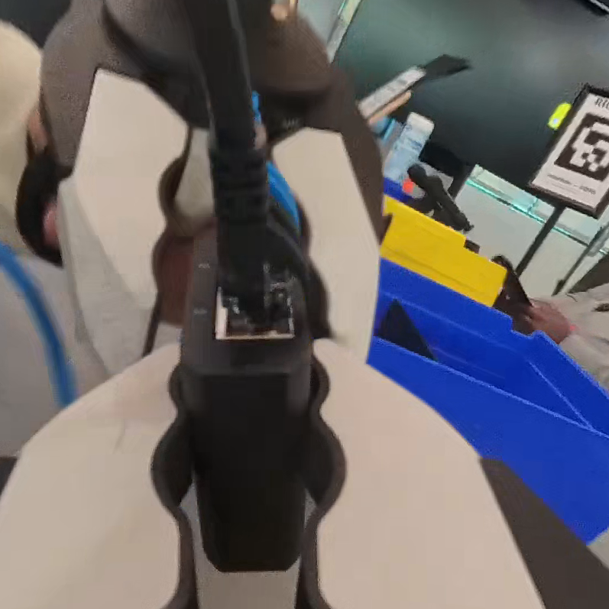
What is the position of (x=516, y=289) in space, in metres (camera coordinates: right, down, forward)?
(0.390, -0.015, 1.202)

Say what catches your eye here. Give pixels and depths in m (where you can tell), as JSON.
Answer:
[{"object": "black cord", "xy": [238, 212]}, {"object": "switch", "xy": [246, 451], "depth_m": 0.098}]

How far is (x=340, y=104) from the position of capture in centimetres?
21.3

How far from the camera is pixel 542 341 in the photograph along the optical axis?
566 millimetres

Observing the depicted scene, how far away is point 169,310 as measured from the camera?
24.2 cm

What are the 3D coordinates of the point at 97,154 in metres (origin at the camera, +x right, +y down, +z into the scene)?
(-0.052, -0.036, 0.157)

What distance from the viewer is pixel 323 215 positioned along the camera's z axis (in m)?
0.18

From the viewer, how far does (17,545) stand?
72mm

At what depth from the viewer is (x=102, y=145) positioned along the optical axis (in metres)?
0.16

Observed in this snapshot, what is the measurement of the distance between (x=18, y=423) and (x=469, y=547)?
0.879 ft

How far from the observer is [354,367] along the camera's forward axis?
0.383 ft

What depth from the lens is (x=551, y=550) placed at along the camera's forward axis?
0.255 ft

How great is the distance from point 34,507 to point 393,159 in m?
2.04
